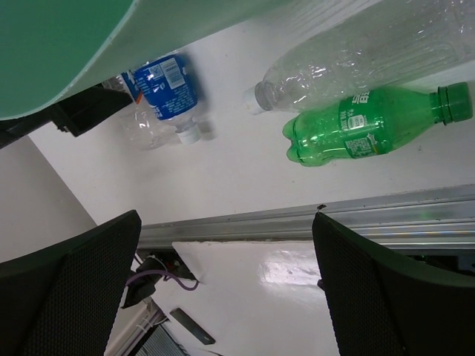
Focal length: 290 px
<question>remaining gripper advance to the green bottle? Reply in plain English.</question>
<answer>11.4 centimeters ahead.</answer>
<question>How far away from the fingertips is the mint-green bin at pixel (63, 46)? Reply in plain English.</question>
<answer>Around 12.9 centimeters, I'd say.</answer>
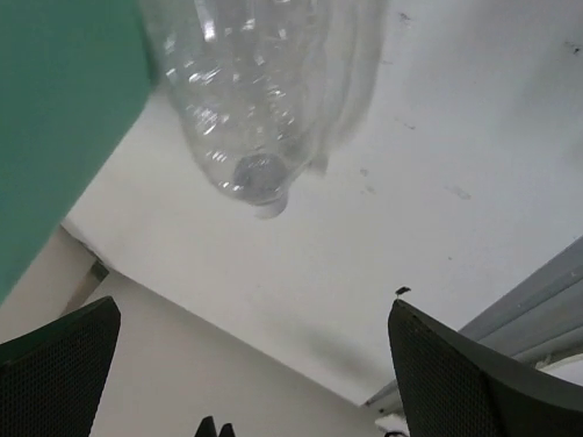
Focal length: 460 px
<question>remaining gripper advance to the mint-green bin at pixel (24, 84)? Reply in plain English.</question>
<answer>7.9 centimeters ahead.</answer>
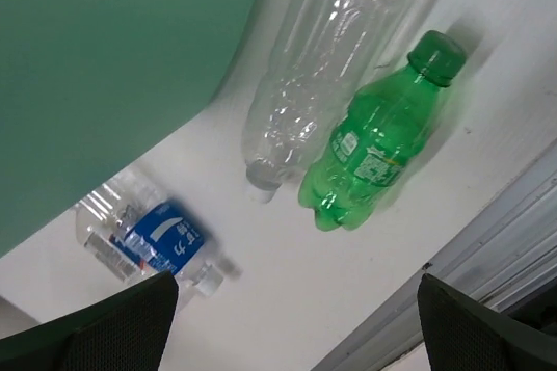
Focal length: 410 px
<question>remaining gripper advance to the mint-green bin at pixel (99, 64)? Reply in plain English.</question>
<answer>9.2 centimeters ahead.</answer>
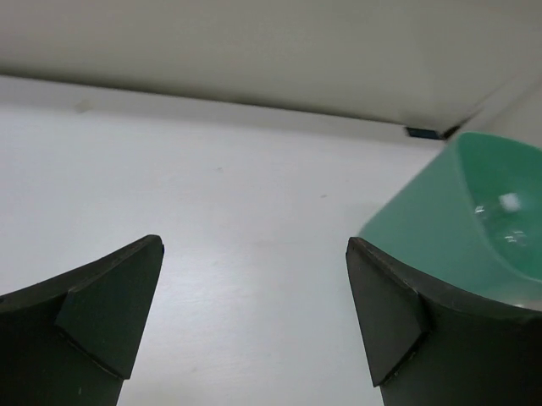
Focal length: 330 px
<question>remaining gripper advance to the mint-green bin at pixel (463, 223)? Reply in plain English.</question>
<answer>13.5 centimeters ahead.</answer>
